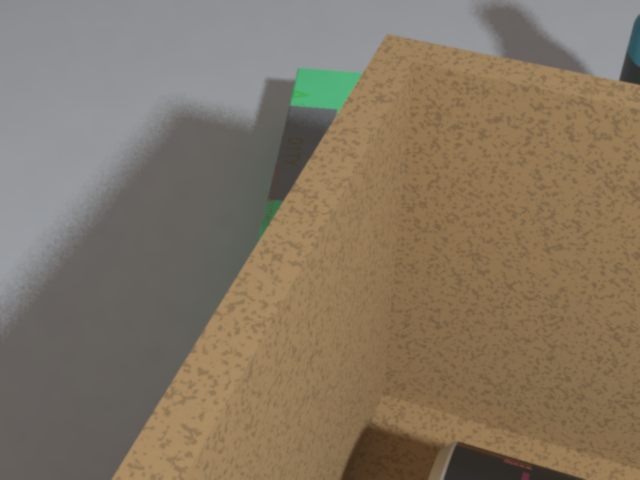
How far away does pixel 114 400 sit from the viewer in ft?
1.440

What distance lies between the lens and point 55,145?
1.885ft

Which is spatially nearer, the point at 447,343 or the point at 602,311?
the point at 602,311

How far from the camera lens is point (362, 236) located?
318 millimetres

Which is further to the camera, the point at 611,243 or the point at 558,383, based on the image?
the point at 558,383

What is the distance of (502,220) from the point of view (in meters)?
0.358

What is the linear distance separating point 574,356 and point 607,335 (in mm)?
18

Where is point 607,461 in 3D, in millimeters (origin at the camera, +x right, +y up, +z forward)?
(118, -91, 417)

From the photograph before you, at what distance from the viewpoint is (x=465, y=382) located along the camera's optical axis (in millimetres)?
418

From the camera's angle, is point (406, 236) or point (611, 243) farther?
point (406, 236)

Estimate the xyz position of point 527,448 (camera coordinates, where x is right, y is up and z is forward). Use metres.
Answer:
(0.086, -0.086, 0.421)

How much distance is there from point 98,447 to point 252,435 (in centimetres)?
18.9

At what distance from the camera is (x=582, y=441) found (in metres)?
0.416

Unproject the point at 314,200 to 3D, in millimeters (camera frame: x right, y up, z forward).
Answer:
(-1, 11, 276)

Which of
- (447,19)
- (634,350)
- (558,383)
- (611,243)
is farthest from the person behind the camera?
(447,19)

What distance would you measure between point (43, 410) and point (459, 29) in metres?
0.389

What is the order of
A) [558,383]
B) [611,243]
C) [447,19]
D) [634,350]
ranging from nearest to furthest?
[611,243] < [634,350] < [558,383] < [447,19]

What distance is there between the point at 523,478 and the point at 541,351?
0.071m

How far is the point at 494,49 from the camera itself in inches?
26.08

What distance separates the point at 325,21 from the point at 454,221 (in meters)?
0.351

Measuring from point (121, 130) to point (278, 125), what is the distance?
0.091 metres

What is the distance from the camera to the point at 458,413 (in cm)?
43.1

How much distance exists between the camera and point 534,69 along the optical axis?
0.328 metres
